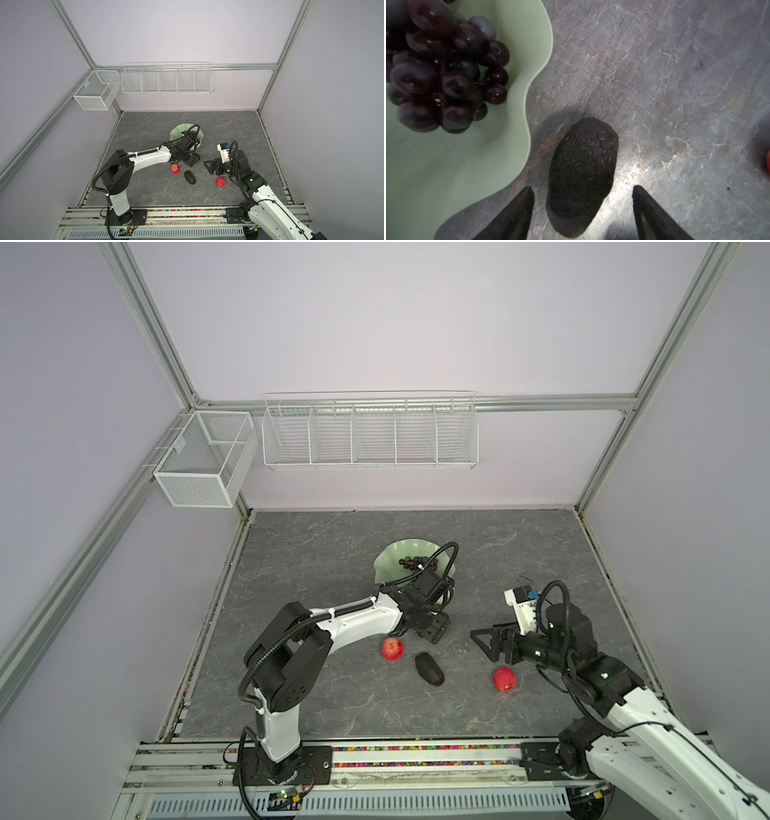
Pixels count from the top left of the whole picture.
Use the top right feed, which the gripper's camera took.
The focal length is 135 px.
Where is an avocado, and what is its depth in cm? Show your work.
Position in the image: (585, 153)
Endpoints: (548, 172), (612, 183)
Apparent size = √((612 − 548)² + (183 − 172)²) = 65 px
Physical size ≈ 4.8 cm
Distance from the camera = focal length × physical size / apparent size = 135 × 4.8 / 65 = 10.0 cm
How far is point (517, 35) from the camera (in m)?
0.101
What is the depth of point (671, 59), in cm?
14.6
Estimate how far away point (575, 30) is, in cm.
14.4
